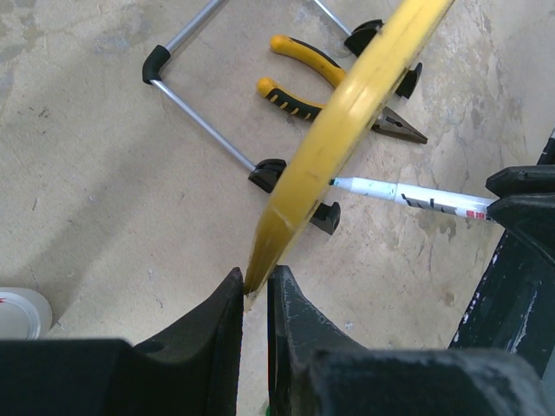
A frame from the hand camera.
**Question:** Depth reading at pixel (526,196)? A rough figure will do.
**Answer:** 15 cm

**Question:** In this picture, how far from the camera is pixel (370,328)? A rough figure will do.
**Answer:** 29 cm

**Question:** What's the depth of pixel (485,61) in this frame? A rough figure will do.
**Answer:** 39 cm

**Question:** Distance of pixel (290,325) relative to pixel (370,328)? A rough figure will do.
**Answer:** 23 cm

